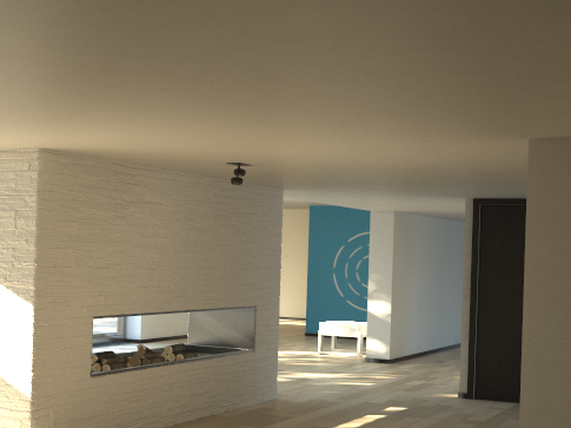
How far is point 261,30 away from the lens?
2.91 m

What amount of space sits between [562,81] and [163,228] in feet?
14.9

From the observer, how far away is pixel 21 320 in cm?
640

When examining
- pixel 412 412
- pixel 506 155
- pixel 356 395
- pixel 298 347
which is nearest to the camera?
pixel 506 155

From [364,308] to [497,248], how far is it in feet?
23.3

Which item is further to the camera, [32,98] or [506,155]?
[506,155]

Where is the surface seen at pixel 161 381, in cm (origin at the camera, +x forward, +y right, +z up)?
(778, -93, -126)

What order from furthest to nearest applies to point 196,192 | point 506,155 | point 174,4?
point 196,192 > point 506,155 > point 174,4

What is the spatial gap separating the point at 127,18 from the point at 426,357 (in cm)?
1221

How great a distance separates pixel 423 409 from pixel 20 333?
4.30 metres

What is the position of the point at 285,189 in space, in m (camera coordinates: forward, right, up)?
(9.75, 0.00, 0.23)

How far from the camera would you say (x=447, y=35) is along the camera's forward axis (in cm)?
296

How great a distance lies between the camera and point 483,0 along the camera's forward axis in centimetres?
255

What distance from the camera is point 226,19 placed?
9.16 ft

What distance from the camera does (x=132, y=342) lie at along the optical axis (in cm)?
1499

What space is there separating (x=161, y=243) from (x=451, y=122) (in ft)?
11.5

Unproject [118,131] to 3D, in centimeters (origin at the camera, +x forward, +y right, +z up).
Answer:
(541, -87, 43)

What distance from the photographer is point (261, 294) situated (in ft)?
30.8

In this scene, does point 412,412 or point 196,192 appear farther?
point 412,412

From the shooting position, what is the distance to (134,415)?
24.4 feet

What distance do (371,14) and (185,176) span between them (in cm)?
547

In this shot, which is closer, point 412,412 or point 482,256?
point 412,412

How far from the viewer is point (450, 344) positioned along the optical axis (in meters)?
16.1
